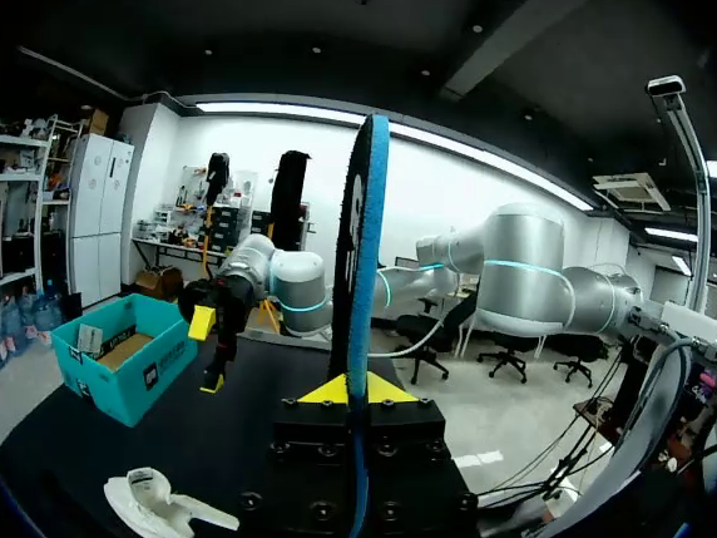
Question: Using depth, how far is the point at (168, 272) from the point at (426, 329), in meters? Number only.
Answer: 3.206

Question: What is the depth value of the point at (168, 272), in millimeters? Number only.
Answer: 2844

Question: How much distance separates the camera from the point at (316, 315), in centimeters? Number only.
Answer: 49.7

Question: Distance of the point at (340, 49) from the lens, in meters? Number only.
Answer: 2.330

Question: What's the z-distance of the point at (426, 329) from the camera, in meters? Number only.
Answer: 2.283

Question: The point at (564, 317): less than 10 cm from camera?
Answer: no

